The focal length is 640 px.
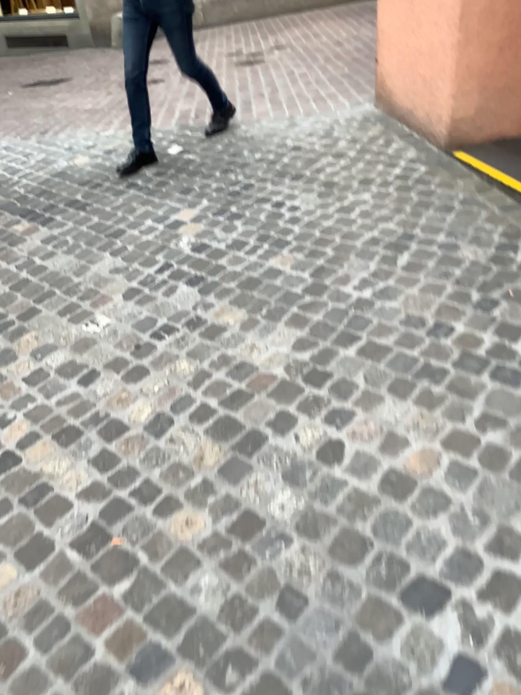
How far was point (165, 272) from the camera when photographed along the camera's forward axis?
270 cm

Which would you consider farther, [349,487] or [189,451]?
[189,451]

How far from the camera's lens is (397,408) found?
190cm

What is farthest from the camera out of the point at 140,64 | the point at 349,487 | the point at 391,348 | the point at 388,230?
the point at 140,64

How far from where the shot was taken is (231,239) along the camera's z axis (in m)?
2.83

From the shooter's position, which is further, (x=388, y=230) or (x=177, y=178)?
(x=177, y=178)

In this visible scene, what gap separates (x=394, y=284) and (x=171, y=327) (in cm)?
85

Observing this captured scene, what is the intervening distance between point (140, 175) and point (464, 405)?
2.36m

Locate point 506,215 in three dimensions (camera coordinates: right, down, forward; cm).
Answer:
(102, -55, 267)

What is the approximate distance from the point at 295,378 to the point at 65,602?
3.07 feet

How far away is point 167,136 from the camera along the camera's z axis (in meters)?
3.95

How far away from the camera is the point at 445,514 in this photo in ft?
5.22

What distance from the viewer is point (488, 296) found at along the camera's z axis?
7.32 ft

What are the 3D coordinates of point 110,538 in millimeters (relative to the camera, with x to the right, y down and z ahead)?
(-395, 504, 1688)

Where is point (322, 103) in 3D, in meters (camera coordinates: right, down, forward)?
(0.39, -1.56, 4.09)

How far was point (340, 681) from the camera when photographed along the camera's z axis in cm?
133

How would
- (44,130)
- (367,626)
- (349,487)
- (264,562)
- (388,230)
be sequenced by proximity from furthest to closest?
(44,130) > (388,230) > (349,487) > (264,562) > (367,626)

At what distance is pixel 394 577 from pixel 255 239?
169 centimetres

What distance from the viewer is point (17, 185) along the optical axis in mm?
3710

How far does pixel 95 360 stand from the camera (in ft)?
7.60

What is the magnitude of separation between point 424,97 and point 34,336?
2.38 meters

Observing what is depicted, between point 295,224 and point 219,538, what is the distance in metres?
1.61

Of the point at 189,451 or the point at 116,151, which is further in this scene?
the point at 116,151
